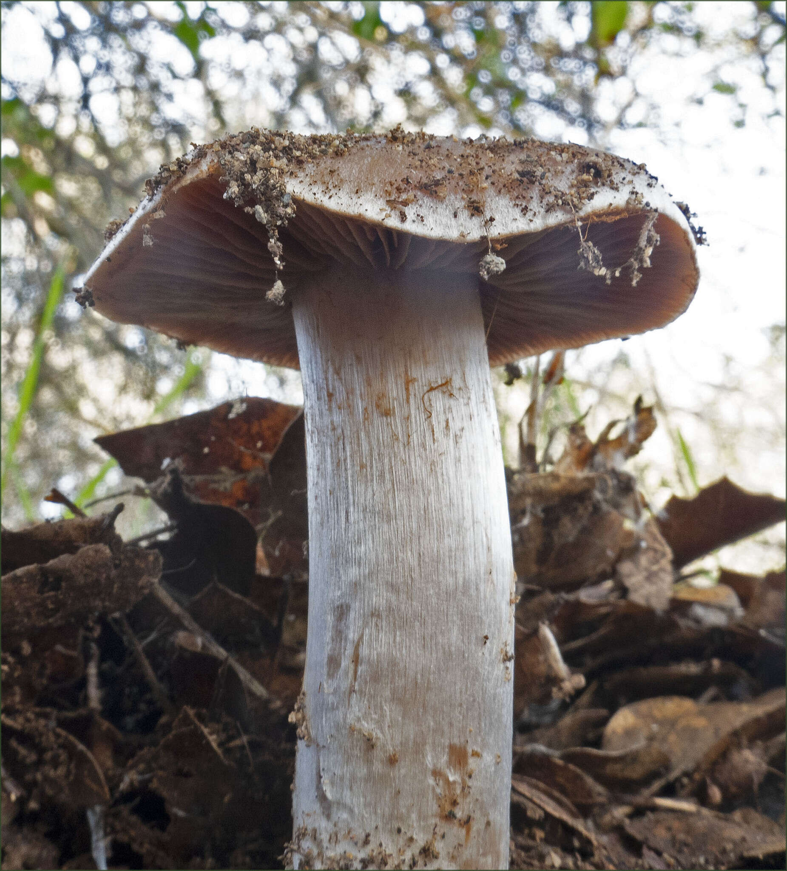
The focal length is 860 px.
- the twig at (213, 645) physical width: 0.002 m
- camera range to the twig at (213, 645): 0.130 m
